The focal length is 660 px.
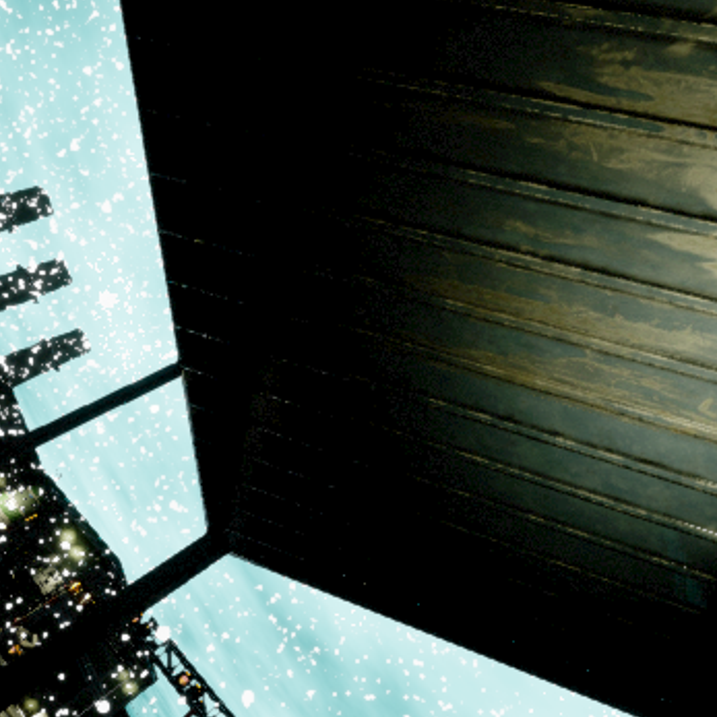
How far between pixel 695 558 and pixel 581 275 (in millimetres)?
2686

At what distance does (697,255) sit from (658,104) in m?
0.92

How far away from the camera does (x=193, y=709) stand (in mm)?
27483

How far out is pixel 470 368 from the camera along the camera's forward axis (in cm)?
504

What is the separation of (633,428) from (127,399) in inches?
309

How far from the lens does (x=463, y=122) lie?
4.03 m

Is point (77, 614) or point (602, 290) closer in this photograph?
point (602, 290)

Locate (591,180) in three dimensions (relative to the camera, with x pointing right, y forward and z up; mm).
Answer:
(1384, 3914, 1033)

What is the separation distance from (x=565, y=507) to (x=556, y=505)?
0.07 metres

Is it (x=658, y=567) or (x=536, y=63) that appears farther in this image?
(x=658, y=567)

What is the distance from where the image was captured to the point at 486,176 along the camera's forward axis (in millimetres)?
4151

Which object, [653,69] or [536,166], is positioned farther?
[536,166]

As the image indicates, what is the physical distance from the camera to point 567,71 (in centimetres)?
365

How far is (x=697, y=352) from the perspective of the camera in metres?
4.24

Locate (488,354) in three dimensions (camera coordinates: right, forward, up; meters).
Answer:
(0.98, 4.89, 0.02)

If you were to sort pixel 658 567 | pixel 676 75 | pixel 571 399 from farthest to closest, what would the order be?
pixel 658 567
pixel 571 399
pixel 676 75

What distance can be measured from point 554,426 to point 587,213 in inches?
67.9

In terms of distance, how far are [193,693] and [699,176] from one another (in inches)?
1222

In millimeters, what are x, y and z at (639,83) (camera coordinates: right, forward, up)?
(1497, 3543, 1442)

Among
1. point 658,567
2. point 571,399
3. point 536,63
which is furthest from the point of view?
point 658,567

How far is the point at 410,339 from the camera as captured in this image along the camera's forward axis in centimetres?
511

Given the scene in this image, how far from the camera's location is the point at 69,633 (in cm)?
687

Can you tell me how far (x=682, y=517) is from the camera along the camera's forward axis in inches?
198
